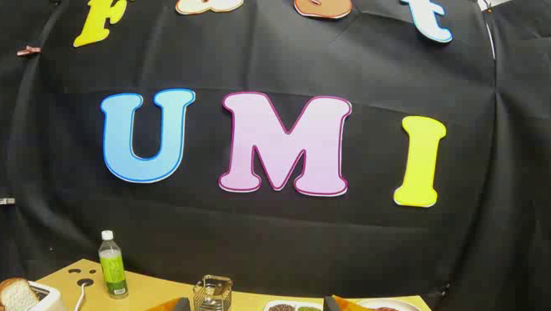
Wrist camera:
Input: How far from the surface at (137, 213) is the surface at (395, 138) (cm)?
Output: 79.8
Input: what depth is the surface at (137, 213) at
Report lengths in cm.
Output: 73.4
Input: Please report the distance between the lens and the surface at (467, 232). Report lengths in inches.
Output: 27.6
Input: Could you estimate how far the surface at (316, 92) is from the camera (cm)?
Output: 73.1
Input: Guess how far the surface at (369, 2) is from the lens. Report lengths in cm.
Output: 75.1
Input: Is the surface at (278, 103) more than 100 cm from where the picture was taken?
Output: No
